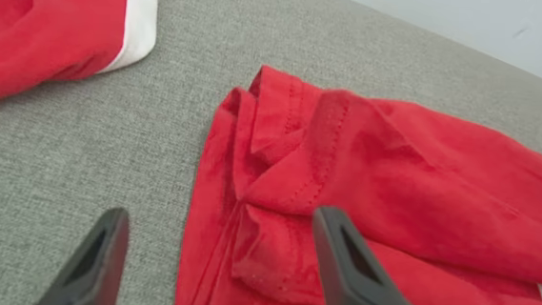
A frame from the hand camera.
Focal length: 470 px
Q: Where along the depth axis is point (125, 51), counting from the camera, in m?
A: 0.178
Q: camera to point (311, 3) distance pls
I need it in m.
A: 0.320
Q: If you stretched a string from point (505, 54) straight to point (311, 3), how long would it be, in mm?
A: 381
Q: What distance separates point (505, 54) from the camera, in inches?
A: 23.8
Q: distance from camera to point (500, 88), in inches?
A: 12.6
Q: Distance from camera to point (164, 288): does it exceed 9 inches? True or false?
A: False
